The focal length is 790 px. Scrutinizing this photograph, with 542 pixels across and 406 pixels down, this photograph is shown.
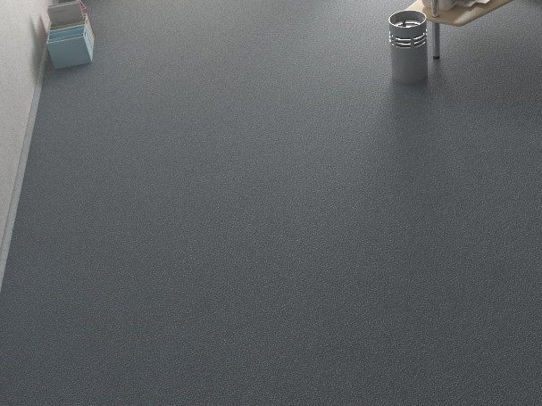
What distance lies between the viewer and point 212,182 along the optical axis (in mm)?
4054

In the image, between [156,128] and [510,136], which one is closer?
[510,136]

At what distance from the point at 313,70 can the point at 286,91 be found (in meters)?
0.26

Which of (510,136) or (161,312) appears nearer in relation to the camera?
(161,312)

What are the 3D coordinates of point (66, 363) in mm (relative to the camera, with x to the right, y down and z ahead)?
(-824, 645, 3260)

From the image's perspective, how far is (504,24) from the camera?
4890 mm

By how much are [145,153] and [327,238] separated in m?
1.27

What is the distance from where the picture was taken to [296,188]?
154 inches

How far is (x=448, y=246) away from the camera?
3.46 metres

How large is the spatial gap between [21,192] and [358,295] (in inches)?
77.2

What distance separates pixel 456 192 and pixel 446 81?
1.00 metres

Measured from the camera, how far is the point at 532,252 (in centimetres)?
336

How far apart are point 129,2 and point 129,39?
0.63 meters

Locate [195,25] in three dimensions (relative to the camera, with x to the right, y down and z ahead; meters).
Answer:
(-0.52, -1.24, 5.48)

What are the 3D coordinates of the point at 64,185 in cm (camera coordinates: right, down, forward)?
(-109, -10, 422)

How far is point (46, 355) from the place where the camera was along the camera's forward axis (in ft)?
10.9

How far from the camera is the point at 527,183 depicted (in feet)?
12.1

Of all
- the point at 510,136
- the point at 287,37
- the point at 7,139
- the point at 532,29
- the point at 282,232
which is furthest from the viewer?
the point at 287,37

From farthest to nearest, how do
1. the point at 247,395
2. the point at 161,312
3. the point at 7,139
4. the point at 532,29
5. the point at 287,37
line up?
1. the point at 287,37
2. the point at 532,29
3. the point at 7,139
4. the point at 161,312
5. the point at 247,395

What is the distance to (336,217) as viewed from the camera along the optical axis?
12.2 feet

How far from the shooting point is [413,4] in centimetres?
466

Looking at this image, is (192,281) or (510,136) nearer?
(192,281)

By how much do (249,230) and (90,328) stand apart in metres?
0.84
